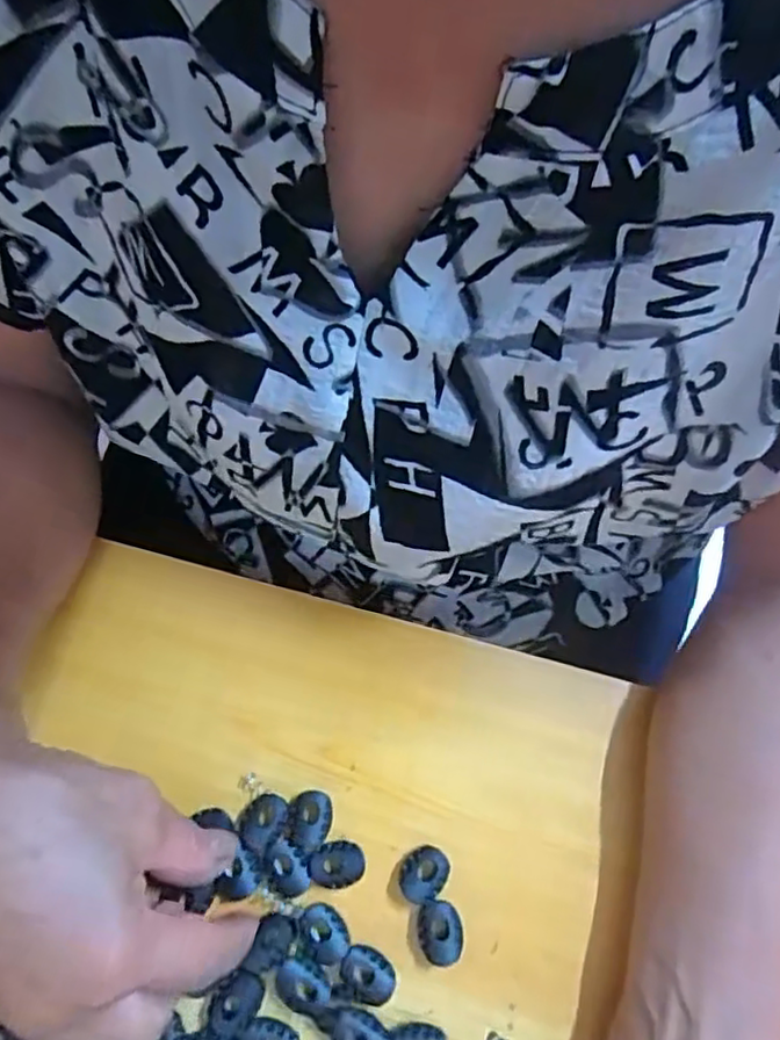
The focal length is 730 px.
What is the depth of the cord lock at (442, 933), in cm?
28.5
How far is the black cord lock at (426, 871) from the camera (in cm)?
29.2
